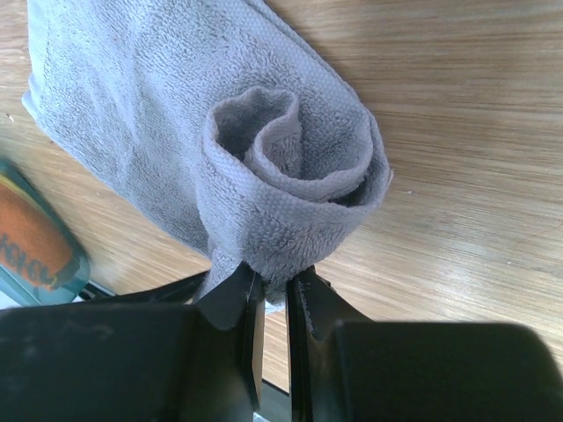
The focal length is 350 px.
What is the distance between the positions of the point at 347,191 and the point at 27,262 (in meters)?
0.410

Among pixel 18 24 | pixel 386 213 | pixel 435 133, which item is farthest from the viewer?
pixel 18 24

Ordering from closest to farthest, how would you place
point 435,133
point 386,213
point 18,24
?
point 435,133 < point 386,213 < point 18,24

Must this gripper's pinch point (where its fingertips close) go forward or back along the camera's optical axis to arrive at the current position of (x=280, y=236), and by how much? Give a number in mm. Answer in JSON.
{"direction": "back", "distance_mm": 45}

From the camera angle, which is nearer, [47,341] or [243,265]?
[47,341]

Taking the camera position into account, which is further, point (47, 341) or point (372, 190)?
point (372, 190)

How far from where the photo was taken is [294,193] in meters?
0.102

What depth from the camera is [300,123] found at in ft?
0.380

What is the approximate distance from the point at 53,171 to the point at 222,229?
27.6 cm

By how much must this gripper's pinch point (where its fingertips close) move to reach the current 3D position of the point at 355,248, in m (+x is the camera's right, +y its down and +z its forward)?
(0.036, -0.001, 0.006)

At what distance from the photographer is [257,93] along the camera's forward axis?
0.379 feet

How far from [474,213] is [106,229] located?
316 millimetres

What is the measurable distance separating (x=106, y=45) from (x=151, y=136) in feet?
0.138

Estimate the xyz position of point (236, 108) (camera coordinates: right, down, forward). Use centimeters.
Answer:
(-1.6, -3.5, 11.7)

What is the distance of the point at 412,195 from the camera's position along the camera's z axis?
0.400 ft

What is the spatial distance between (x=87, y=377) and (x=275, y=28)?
0.109 m

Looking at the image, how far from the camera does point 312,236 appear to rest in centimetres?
10.6

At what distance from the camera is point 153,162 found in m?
0.173

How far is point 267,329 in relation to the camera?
264mm

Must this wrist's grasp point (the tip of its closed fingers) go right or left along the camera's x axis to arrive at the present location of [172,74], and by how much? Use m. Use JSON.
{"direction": "left", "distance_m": 0.041}

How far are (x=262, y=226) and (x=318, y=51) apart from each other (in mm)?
58

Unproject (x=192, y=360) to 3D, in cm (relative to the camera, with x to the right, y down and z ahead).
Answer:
(-1.1, 1.8, 4.0)

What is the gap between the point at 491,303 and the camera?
132 mm

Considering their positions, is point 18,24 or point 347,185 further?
point 18,24

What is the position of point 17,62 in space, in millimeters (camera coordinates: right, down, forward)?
(-172, -96, 221)

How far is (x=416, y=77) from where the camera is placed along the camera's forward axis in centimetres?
9.7

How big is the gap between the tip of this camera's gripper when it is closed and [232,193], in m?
0.052
